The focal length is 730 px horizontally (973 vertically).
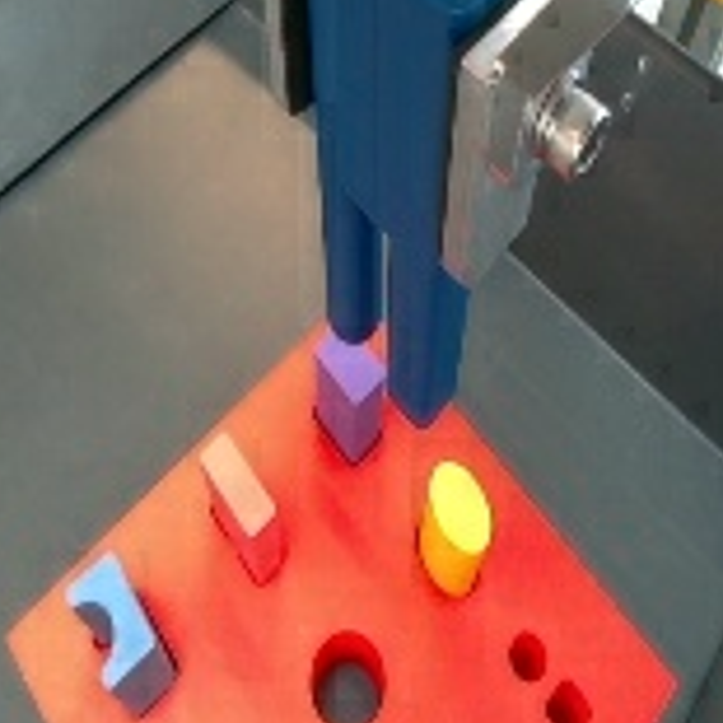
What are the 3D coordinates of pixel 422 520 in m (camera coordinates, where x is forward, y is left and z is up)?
(0.383, -0.031, -0.061)

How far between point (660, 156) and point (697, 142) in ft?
0.073

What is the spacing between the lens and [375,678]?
38.2 centimetres

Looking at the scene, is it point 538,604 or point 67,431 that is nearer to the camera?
point 538,604

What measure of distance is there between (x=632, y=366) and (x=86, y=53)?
426mm

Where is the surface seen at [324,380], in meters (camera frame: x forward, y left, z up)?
(0.368, 0.019, -0.007)

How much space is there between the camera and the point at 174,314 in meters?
0.483

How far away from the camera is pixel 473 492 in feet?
1.107

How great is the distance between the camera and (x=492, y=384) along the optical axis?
471mm

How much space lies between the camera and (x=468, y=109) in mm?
111

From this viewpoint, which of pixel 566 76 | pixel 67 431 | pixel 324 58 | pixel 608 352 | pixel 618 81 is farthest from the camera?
pixel 608 352

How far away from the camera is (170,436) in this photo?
0.450 metres

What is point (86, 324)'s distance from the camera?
477 millimetres

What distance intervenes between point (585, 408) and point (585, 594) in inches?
4.69

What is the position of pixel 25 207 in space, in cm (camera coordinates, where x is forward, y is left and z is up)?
(51.0, 23.9, 8.2)

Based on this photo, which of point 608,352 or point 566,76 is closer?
point 566,76

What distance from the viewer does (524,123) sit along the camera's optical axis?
10.7 centimetres

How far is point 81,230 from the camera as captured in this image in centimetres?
50.5

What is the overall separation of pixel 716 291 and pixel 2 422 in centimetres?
43.3

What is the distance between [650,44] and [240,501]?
286mm

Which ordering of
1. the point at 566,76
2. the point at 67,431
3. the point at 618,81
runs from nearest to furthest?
1. the point at 566,76
2. the point at 618,81
3. the point at 67,431

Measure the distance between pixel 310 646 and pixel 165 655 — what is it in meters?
0.067

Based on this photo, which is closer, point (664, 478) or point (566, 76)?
point (566, 76)
